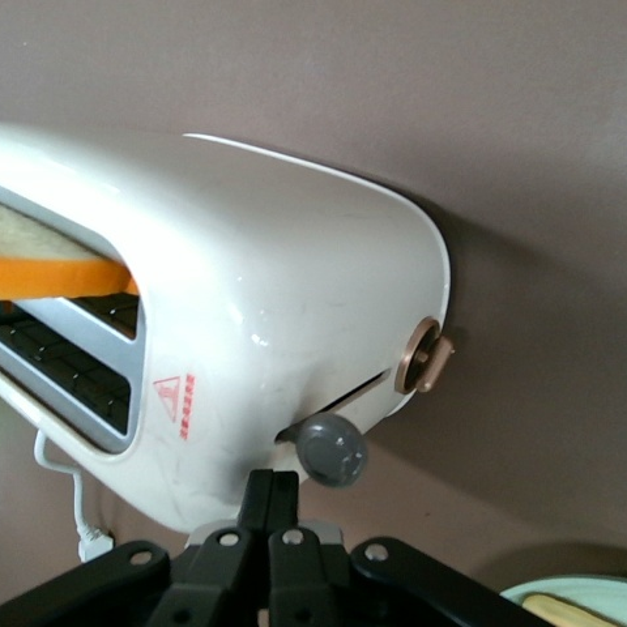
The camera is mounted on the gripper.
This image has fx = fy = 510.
**Question:** hey, quick one: if someone slid the round grey toaster button over to the copper dial, would it be getting closer to the camera or farther from it?
**Answer:** Farther

**Question:** Is the round grey toaster button too wide for the jaws at an opening of 0.01 m?
**Answer:** Yes

**Question:** On screen, must the round grey toaster button move down or up to reach the copper dial?
**Answer:** Up

